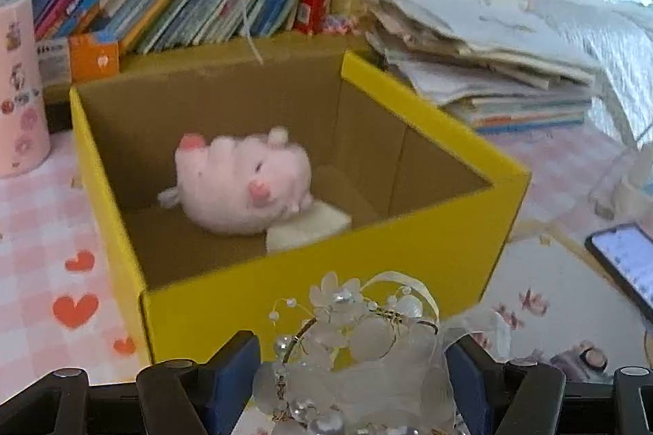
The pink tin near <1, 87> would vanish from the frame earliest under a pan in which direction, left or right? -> Right.
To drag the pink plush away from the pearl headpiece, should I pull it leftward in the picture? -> Yes.
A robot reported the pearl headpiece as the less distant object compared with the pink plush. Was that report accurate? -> Yes.
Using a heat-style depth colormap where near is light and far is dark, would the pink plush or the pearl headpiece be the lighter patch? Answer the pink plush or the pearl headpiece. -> The pearl headpiece.
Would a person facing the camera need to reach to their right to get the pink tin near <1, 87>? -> Yes.
